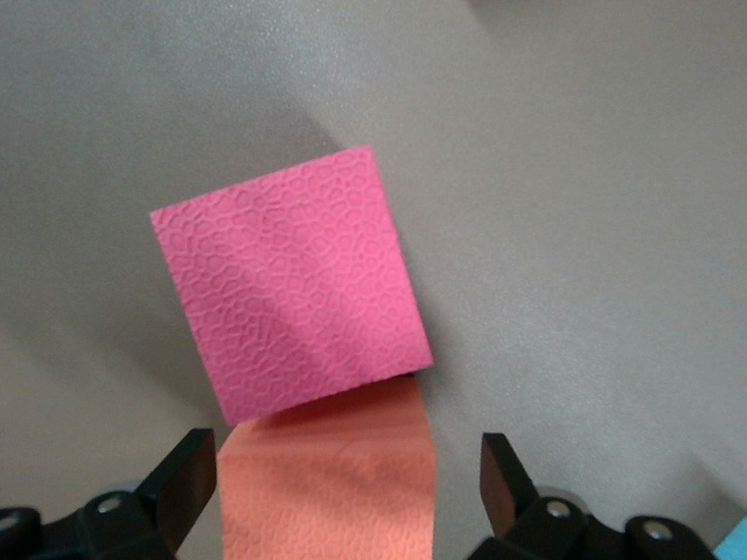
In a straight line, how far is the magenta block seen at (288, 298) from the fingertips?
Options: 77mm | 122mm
77mm
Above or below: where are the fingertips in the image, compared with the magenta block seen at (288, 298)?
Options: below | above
below
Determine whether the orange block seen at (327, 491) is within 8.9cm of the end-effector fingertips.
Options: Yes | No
Yes
